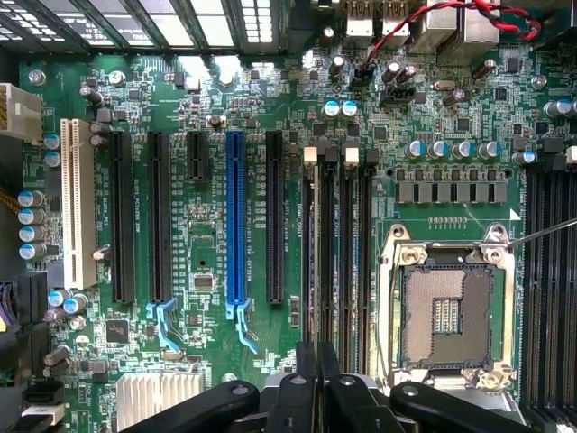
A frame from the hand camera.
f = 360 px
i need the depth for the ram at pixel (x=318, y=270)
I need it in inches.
About 7.6 in from the camera.
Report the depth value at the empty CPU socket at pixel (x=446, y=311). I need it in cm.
It's roughly 19.7 cm from the lens.
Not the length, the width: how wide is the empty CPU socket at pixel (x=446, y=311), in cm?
About 4.9 cm.
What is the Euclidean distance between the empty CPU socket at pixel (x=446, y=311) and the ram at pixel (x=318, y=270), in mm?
Roughly 76 mm.
